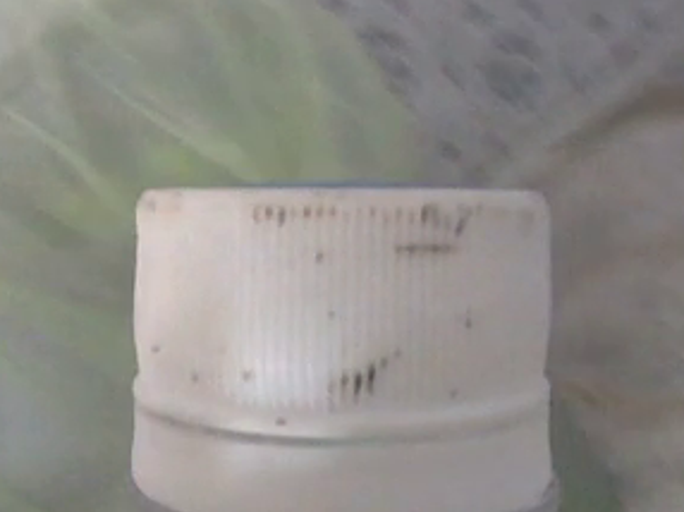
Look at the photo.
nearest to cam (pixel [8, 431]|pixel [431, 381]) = Pixel [431, 381].
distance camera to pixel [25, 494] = 0.40 metres.
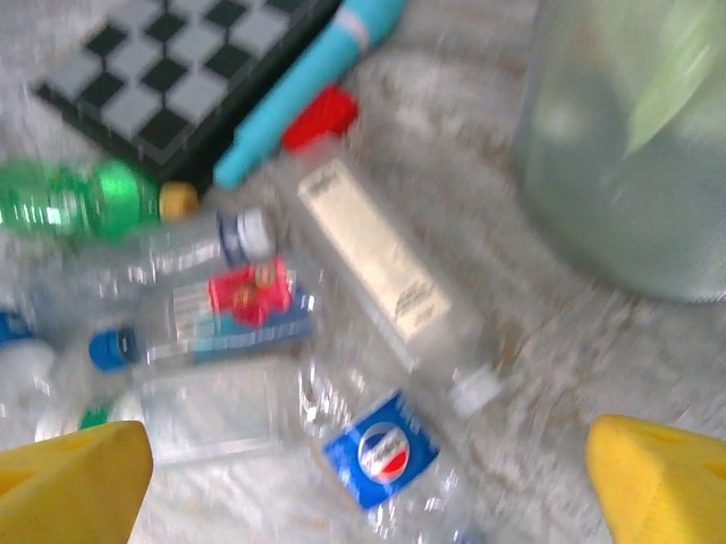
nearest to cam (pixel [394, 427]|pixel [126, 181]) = Pixel [394, 427].
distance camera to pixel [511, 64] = 0.38 metres.
